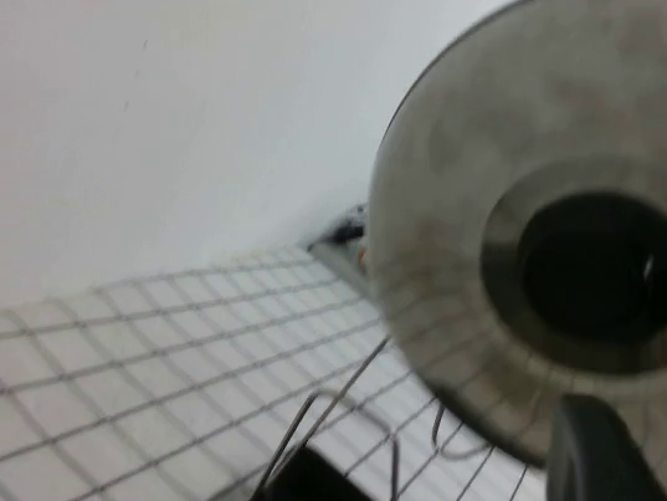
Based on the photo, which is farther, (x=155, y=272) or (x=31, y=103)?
(x=155, y=272)

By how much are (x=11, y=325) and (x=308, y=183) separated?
1.122 ft

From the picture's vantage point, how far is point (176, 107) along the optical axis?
50.6 centimetres

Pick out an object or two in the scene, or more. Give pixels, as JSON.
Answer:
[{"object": "lid", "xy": [457, 198]}]

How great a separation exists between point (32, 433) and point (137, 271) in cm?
19.4

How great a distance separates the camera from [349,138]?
2.591ft

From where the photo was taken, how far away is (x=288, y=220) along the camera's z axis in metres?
0.806

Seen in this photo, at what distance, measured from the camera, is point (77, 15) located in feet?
1.235

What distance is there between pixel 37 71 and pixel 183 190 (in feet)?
0.706

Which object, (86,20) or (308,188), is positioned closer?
(86,20)

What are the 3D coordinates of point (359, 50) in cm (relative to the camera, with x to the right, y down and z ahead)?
(2.3, -17.8, 67.2)

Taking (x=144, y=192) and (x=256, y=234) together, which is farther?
(x=256, y=234)

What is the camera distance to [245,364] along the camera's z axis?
0.661 m

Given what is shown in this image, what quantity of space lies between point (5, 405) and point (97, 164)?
0.519 feet

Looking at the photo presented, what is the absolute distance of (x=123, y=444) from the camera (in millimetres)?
493

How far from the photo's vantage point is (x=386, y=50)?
28.21 inches

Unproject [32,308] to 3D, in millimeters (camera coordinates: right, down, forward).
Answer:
(-217, 42, 553)

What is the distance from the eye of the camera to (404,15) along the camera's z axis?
0.696 metres
